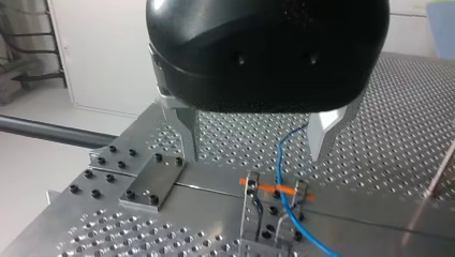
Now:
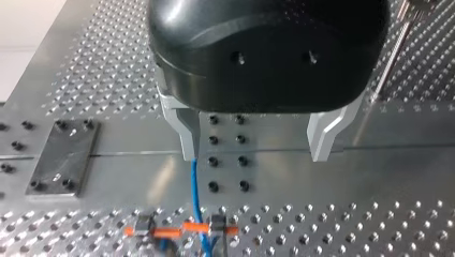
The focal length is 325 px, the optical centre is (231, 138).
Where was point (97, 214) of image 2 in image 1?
[170, 227]
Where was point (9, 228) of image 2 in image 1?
[100, 221]
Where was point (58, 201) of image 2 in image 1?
[143, 210]
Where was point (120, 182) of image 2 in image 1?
[193, 208]
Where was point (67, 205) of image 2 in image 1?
[149, 214]
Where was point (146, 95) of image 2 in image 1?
[226, 151]
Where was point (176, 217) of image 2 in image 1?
[234, 246]
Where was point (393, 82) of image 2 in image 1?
[446, 185]
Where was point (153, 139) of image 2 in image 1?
[226, 183]
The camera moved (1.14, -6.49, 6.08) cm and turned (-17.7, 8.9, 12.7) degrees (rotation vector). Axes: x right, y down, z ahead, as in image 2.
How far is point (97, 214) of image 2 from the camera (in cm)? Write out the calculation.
Same point in image 1: (170, 227)
Lens distortion: small
Corrected for the turn = (170, 227) rotated by (17.7, -8.9, -12.7) degrees = (130, 143)
Parallax in y = 143 - 214 = -71 px
Pixels from centre = 143 - 138 = 5 px
Depth = (focal length * move down - pixels from centre * move ahead) / parallax = (325 * (-6.49) - 5 * 6.08) / (-71) = (-2109.25 - 30.4) / (-71) = -2139.65 / (-71) = 30.1 cm
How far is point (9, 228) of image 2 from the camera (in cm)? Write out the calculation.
Same point in image 1: (100, 221)
Lens distortion: small
Corrected for the turn = (100, 221) rotated by (17.7, -8.9, -12.7) degrees = (56, 155)
Parallax in y = 155 - 228 = -73 px
Pixels from centre = 155 - 138 = 17 px
Depth = (focal length * move down - pixels from centre * move ahead) / parallax = (325 * (-6.49) - 17 * 6.08) / (-73) = (-2109.25 - 103.36) / (-73) = -2212.61 / (-73) = 30.3 cm
